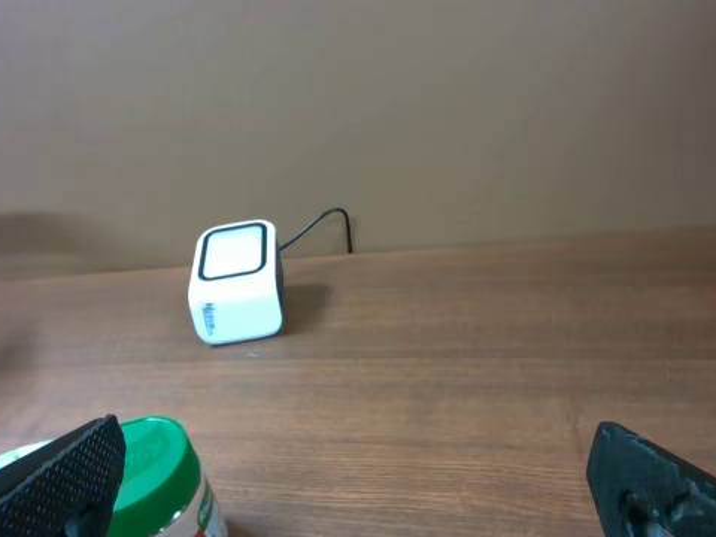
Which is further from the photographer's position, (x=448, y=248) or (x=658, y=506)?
(x=448, y=248)

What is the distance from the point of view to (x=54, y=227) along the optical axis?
70.7 centimetres

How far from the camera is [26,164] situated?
0.663 m

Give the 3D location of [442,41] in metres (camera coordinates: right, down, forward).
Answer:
(0.089, -0.241, 0.510)

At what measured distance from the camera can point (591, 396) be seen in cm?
35.0

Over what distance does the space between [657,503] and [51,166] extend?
0.768 m

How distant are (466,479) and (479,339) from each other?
0.153 meters

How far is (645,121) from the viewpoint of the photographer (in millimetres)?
518

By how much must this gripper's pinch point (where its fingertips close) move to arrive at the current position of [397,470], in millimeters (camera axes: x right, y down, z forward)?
(27, 99, 224)

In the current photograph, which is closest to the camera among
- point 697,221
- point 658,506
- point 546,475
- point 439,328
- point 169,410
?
point 658,506

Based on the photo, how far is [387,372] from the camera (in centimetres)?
41.3

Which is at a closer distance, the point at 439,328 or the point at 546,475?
the point at 546,475

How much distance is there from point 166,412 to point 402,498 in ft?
0.723

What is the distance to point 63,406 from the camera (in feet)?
1.437

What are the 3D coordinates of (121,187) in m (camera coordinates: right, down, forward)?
(-0.323, -0.111, 0.656)

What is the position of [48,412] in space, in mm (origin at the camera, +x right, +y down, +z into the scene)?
(-281, 131, 435)

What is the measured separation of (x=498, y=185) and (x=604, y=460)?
1.705ft

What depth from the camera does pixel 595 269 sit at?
0.511 m

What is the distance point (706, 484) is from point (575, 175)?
1.793 ft

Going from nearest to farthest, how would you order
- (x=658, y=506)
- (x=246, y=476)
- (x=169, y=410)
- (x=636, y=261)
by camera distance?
1. (x=658, y=506)
2. (x=246, y=476)
3. (x=169, y=410)
4. (x=636, y=261)

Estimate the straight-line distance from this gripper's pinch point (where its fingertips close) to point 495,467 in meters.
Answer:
0.249

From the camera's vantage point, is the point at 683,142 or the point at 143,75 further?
the point at 143,75

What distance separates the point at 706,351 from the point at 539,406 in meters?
0.145

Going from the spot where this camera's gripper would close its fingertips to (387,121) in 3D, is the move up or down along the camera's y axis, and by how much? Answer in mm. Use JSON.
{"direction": "up", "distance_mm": 205}

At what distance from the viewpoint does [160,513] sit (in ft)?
0.721

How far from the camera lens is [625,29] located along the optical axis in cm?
48.0

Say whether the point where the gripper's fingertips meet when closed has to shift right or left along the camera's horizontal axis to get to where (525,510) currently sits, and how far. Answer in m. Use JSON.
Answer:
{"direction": "right", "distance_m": 0.098}
